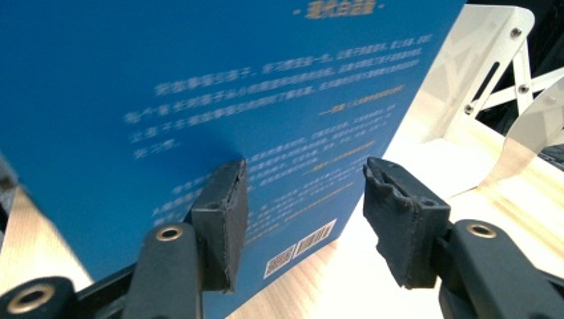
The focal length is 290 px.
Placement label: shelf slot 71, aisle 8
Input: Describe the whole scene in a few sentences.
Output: A blue, book-like item with lines of white and gold text and a barcode stands upright on a light wood-grain surface. Two dark gripper fingers reach in from the bottom of the view, one on the left and one on the right. A white object with slots and metal fasteners is in the background at the upper right.
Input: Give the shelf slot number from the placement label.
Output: The shelf slot number is 71.
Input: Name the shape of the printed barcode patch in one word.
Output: Rectangular
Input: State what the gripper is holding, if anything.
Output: Nothing visible between the fingers
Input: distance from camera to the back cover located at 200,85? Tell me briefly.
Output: Somewhere near 88 mm.
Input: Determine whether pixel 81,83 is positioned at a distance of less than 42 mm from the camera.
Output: Nope.
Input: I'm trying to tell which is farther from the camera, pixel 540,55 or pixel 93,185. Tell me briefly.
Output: Pixel 540,55 is further away.
